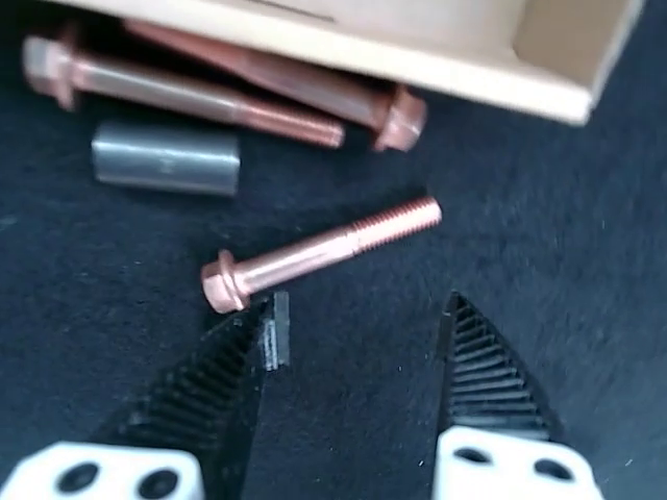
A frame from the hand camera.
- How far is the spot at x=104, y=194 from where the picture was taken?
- Roughly 12.6 centimeters
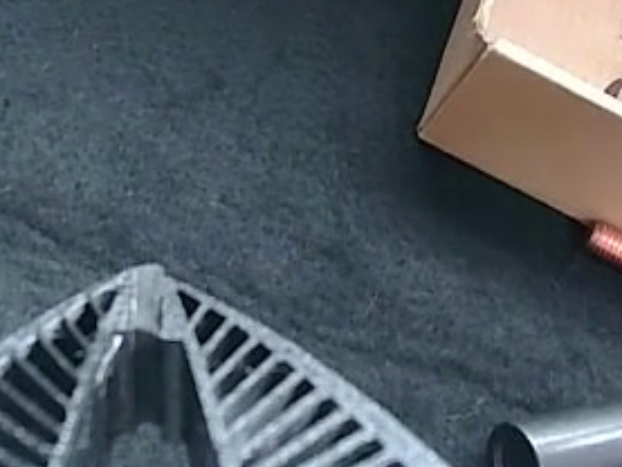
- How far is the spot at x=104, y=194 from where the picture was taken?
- Roughly 20.4 centimeters
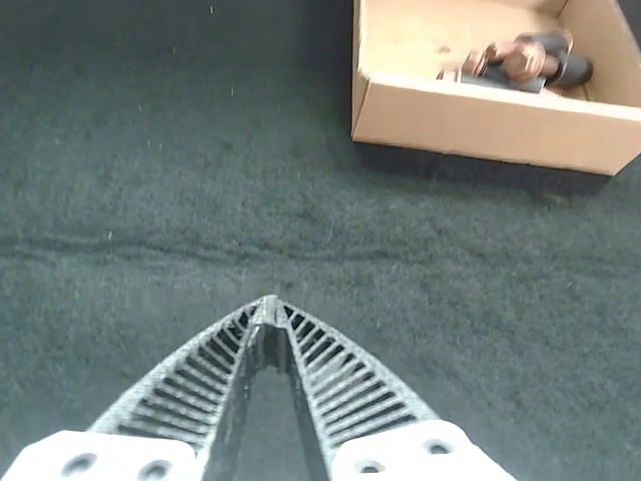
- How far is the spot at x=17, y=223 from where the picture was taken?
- Roughly 16.4 centimeters
